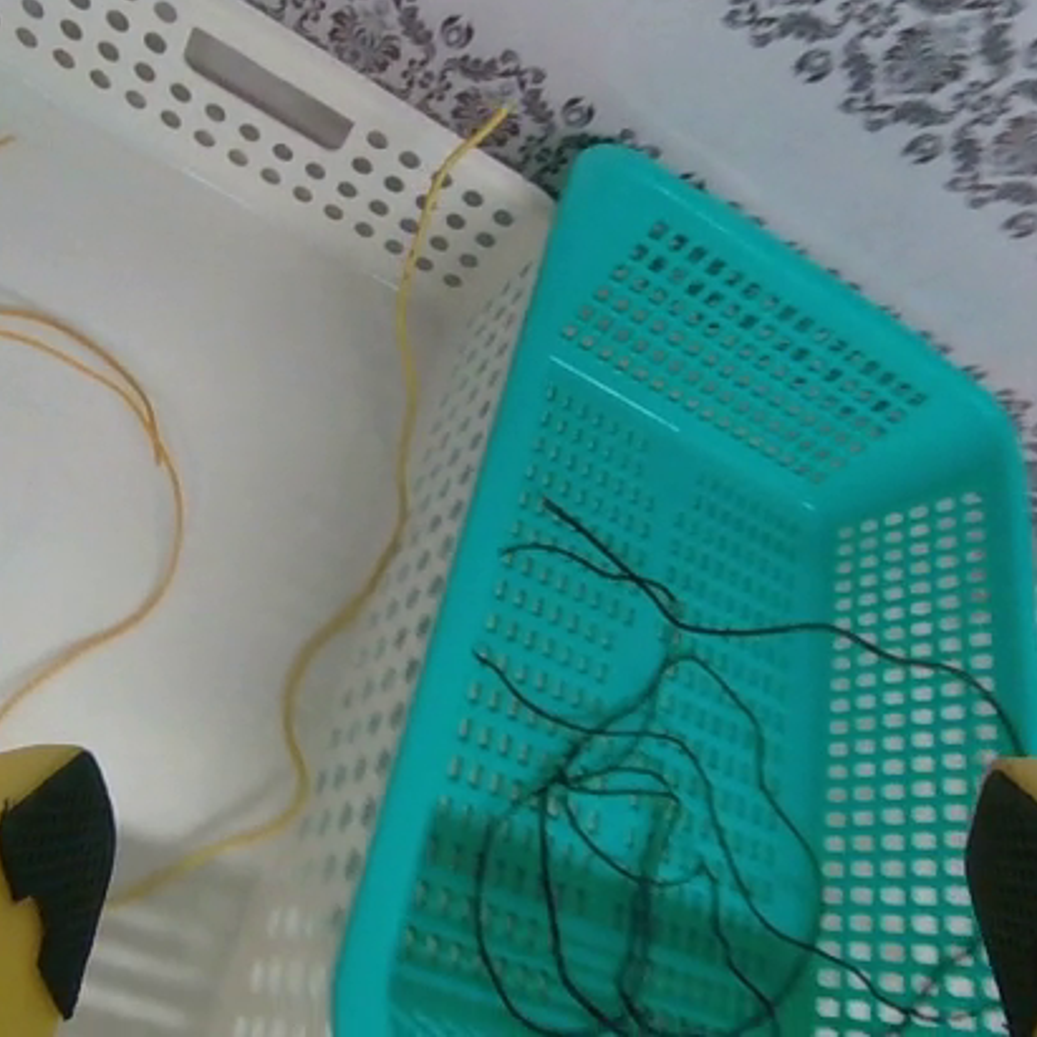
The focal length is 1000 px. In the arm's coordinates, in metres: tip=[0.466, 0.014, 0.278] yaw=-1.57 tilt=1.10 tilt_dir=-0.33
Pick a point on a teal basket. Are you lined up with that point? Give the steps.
Teal basket: at (740, 425)
Going straight down, the gripper lands at: (50, 953)
Gap right in the picture ≈ 0.262 m
Gap up in the picture ≈ 0.248 m
Picture right, in the arm's axes = (cos(yaw), sin(yaw)) = (cos(-1.57), sin(-1.57)) = (0.001, -1.000)
Picture up, in the arm's axes = (-sin(yaw), cos(yaw)) = (1.000, 0.001)
Move = gap right * picture right + gap up * picture up = 0.262 * (0.001, -1.000) + 0.248 * (1.000, 0.001) = (0.248, -0.262) m
New position = tip + move = (0.466, 0.014) + (0.248, -0.262) = (0.714, -0.248) m
Length of the move = sqrt(0.248^2 + (-0.262)^2) = 0.361 m
Lined up (within 0.02 m)? 0.361 >= 0.02, so no
